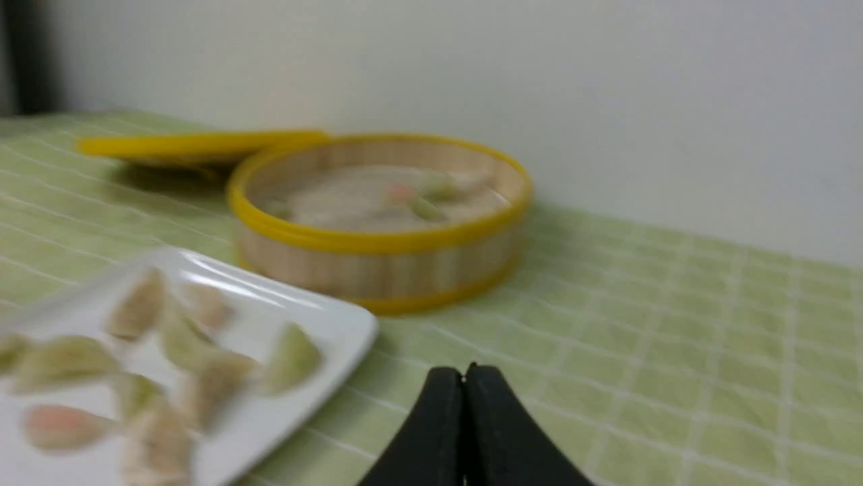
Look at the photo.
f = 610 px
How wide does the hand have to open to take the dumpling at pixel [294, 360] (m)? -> 0.027
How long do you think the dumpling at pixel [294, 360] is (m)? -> 0.045
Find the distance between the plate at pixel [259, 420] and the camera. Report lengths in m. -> 0.356
